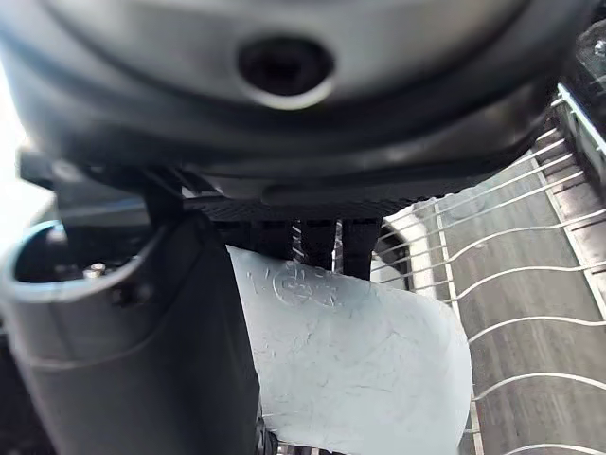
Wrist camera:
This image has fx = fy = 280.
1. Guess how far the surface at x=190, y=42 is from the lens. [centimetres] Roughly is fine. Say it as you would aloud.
Four centimetres
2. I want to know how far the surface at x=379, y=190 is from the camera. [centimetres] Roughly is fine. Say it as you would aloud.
Seven centimetres
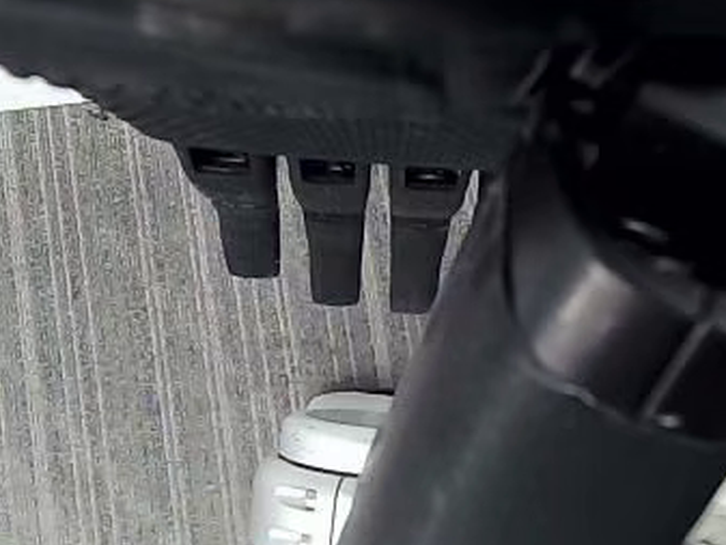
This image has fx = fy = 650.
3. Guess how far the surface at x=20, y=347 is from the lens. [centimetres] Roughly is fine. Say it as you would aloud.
Sixty-six centimetres
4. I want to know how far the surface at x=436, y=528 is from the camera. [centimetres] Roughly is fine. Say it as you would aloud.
Six centimetres
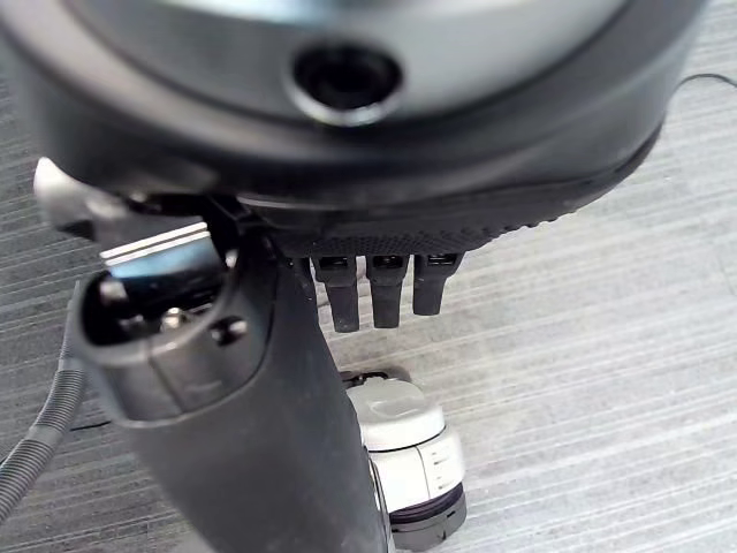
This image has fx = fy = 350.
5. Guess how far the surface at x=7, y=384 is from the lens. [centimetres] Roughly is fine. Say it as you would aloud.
Sixty-seven centimetres
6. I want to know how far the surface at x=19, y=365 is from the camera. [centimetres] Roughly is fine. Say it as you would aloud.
Sixty-seven centimetres
